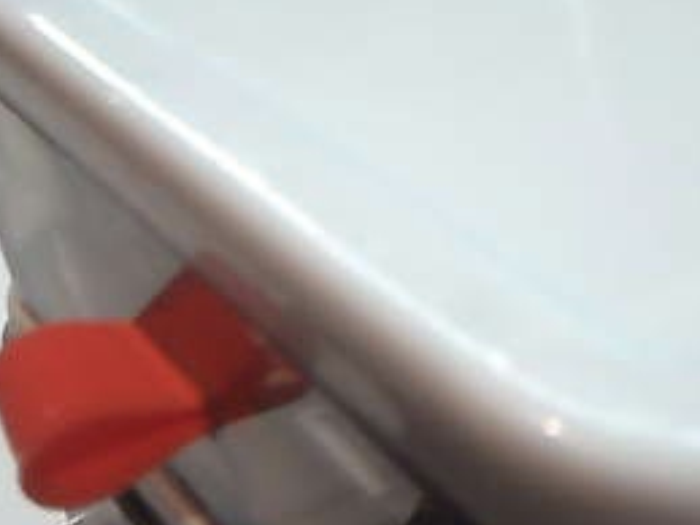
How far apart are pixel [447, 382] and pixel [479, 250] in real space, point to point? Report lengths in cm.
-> 1.0 centimeters
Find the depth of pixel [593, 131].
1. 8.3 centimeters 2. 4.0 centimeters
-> 1
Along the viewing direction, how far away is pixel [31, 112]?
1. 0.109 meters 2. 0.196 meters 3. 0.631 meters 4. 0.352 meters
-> 1
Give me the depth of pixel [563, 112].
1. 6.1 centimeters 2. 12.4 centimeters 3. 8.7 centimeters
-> 3
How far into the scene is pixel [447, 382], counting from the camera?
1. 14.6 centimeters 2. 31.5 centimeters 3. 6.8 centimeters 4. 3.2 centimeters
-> 3
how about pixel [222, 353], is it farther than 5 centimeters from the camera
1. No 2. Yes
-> 2
